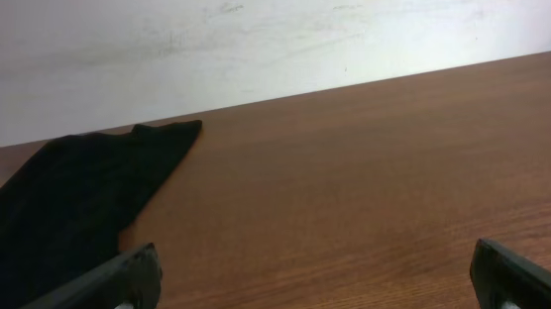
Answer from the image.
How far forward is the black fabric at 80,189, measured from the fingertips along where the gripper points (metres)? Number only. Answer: 0.273
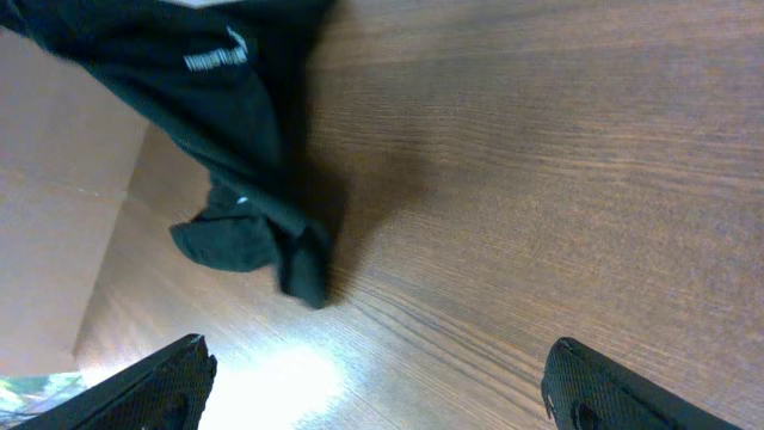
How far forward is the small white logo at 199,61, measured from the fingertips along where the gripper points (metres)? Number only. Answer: 0.293
